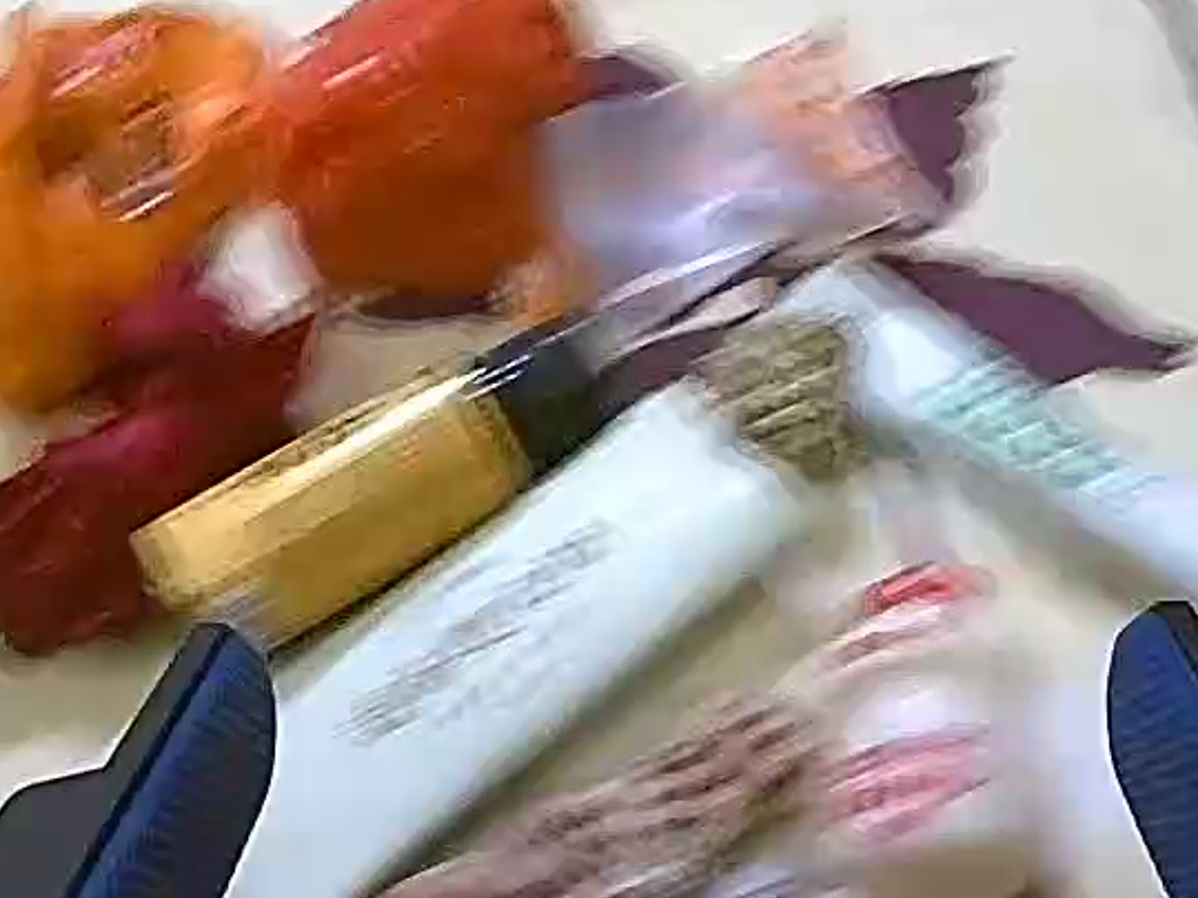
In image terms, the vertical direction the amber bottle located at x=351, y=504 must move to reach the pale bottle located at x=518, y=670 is down.
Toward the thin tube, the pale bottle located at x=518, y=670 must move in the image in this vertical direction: up.
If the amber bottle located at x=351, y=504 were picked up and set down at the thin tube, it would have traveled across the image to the right.
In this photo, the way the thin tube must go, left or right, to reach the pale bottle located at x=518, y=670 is left.
